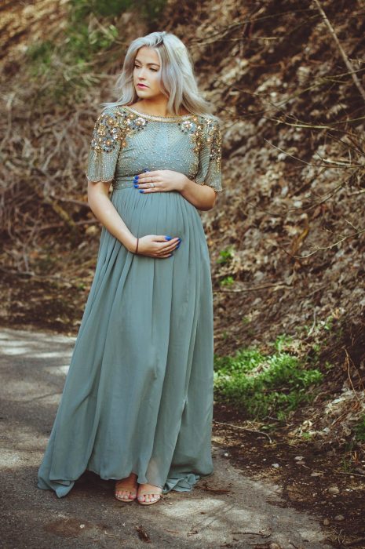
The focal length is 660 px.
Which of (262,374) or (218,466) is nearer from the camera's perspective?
(218,466)

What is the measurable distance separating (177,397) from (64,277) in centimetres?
503

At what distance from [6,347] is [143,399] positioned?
10.2ft

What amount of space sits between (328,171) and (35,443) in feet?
13.6

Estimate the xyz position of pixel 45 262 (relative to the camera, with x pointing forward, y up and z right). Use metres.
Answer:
(8.45, 0.15, -1.75)

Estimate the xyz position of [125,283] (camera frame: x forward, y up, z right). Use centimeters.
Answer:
(307, -4, -26)

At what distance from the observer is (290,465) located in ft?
12.0

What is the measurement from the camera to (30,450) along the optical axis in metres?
3.60

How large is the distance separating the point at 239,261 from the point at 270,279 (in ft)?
1.97

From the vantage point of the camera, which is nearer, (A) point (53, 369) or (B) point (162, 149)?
(B) point (162, 149)

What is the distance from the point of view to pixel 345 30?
24.5 feet

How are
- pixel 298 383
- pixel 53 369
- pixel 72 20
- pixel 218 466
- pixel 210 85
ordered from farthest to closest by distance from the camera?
pixel 72 20, pixel 210 85, pixel 53 369, pixel 298 383, pixel 218 466

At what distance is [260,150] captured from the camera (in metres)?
7.62

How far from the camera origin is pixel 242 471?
11.8 feet

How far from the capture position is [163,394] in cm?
313

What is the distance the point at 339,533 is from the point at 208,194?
1662 millimetres

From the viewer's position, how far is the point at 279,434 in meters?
4.08

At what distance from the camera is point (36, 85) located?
33.2 feet

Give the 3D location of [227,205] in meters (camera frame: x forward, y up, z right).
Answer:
(7.49, 0.78, 0.50)

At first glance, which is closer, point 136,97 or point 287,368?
point 136,97

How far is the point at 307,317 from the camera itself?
5.16 meters

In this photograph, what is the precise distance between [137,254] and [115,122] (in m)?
0.62

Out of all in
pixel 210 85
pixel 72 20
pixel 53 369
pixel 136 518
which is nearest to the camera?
pixel 136 518
